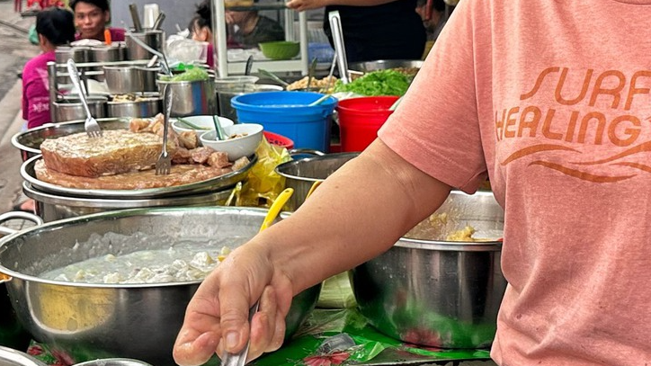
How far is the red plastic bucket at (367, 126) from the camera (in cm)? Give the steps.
Edges: (335, 111), (392, 110)
Actual size ≈ 16.6 cm
Apparent size = √((392 - 335)² + (111 - 110)²) = 57 px
Focal length ≈ 1200 px
Distance = focal length × actual size / apparent size = 1200 × 16.6 / 57 = 349.5 cm
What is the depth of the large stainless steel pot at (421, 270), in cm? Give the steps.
Edges: (453, 191), (453, 349)
Actual size ≈ 29.2 cm
Apparent size = 349 - 191 = 158 px
Distance = focal length × actual size / apparent size = 1200 × 29.2 / 158 = 221.8 cm
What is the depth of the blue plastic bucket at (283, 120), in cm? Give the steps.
Edges: (231, 105), (329, 124)
Actual size ≈ 29.2 cm
Apparent size = √((329 - 231)² + (124 - 105)²) = 100 px
Distance = focal length × actual size / apparent size = 1200 × 29.2 / 100 = 350.4 cm
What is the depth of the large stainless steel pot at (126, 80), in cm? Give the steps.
Edges: (102, 78), (156, 77)
Actual size ≈ 25.9 cm
Apparent size = √((156 - 102)² + (78 - 77)²) = 54 px
Distance = focal length × actual size / apparent size = 1200 × 25.9 / 54 = 575.6 cm
